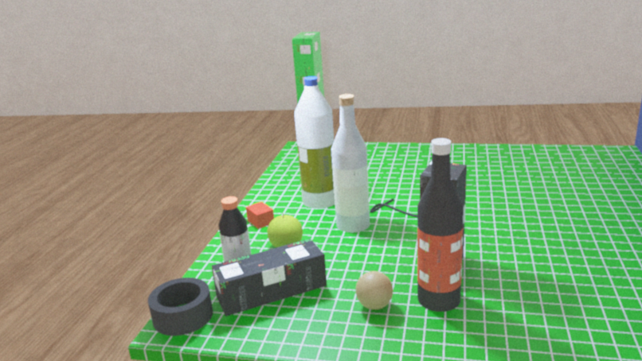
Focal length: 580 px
- Let me check the distance from the spot at (303, 252) to the bottle seen at (315, 146). Answer in a sentence.
- The 3D distance between the spot at (303, 252) and the bottle seen at (315, 146) comes to 0.334m.
- How much further from the camera does the spot at (342, 208) appear to be than the spot at (285, 253)? Answer in a sentence.
- From the viewpoint, the spot at (342, 208) is farther than the spot at (285, 253) by approximately 0.182m.
- Does the bottle seen at (315, 146) sit beyond the 2m mark from the camera? Reply YES or NO.
- NO.
- Range to the spot at (458, 298)? Answer in a sentence.
- Along the camera's viewing axis, the spot at (458, 298) is 1.008m out.
- Say how far the spot at (458, 298) is from the spot at (293, 163). Answer in a sentence.
- Between the spot at (458, 298) and the spot at (293, 163), the distance is 0.791m.
